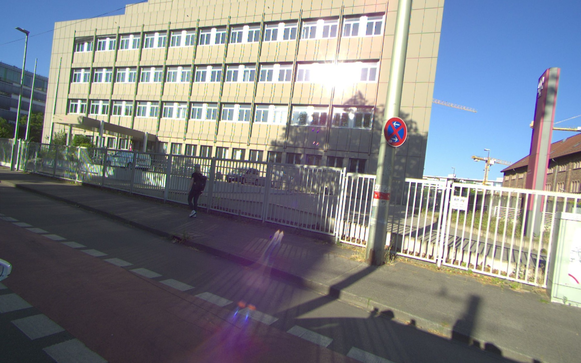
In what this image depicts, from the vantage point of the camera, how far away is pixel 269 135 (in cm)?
3437

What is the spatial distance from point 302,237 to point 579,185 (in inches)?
2239

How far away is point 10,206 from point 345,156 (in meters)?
26.6

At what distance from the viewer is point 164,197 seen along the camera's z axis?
39.6 ft

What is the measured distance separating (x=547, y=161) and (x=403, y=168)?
1843cm

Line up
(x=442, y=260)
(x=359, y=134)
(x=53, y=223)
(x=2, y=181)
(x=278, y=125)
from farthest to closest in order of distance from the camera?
(x=278, y=125), (x=359, y=134), (x=2, y=181), (x=53, y=223), (x=442, y=260)

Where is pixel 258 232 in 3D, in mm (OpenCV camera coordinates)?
(-962, 1185, 8570)

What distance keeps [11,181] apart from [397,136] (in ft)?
57.7

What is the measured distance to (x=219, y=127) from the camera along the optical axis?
36824 millimetres

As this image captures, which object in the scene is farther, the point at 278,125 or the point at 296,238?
the point at 278,125

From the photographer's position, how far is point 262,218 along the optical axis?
9.38 meters

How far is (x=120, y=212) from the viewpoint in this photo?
953 centimetres

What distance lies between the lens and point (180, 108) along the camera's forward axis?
39.4 meters

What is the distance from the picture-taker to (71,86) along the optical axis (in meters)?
46.7

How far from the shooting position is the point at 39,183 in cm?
1476

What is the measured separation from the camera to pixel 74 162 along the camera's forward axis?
16.0 m

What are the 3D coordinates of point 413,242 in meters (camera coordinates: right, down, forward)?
(3.07, 1.29, 7.53)

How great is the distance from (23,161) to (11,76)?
264ft

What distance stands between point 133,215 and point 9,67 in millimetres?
97081

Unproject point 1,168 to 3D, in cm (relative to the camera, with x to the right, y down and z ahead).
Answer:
(-2010, -144, 2067)

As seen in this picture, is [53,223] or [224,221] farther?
[224,221]

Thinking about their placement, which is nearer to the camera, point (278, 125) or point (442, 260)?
point (442, 260)

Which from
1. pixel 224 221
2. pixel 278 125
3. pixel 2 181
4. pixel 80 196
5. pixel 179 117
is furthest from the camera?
pixel 179 117
